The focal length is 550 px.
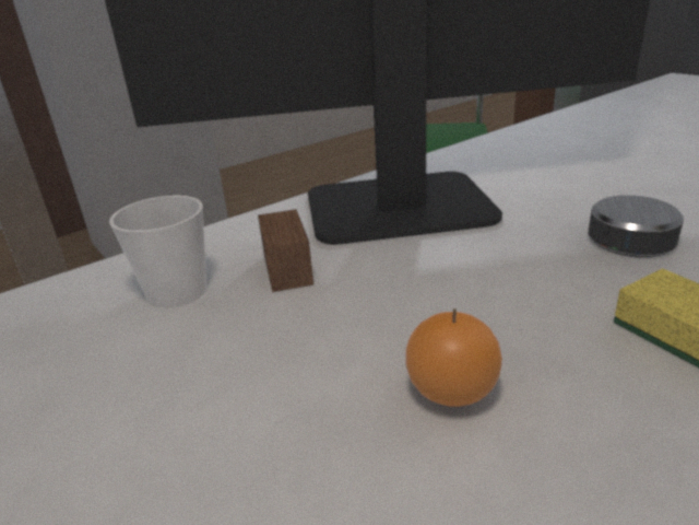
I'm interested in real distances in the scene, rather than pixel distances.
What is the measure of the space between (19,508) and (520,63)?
2.004 ft

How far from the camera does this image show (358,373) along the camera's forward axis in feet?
1.357

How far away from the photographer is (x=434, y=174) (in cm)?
75.1

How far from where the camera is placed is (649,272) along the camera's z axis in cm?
51.2

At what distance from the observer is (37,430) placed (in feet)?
1.259

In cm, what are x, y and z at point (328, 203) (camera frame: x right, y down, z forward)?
(-2.6, -7.3, 68.3)

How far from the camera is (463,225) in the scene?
24.09 inches

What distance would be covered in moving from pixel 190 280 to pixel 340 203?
0.238 meters

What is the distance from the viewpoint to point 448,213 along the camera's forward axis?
0.634 m

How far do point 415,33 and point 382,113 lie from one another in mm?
86

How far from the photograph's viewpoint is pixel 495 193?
2.314 feet

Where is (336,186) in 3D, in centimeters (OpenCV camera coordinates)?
(-1.7, -10.2, 73.5)

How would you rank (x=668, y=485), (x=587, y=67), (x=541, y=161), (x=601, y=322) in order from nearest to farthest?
(x=668, y=485) → (x=601, y=322) → (x=587, y=67) → (x=541, y=161)

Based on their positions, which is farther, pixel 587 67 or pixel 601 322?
pixel 587 67

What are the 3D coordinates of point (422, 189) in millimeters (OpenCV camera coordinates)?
(86, -86, 644)

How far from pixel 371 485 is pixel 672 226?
392mm

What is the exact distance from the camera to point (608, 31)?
611mm

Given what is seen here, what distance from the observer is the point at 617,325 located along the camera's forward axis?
0.444 meters

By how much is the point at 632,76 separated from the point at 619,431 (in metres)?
0.467

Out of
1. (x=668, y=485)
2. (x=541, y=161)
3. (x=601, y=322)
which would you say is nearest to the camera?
(x=668, y=485)

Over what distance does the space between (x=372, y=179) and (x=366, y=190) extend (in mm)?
40
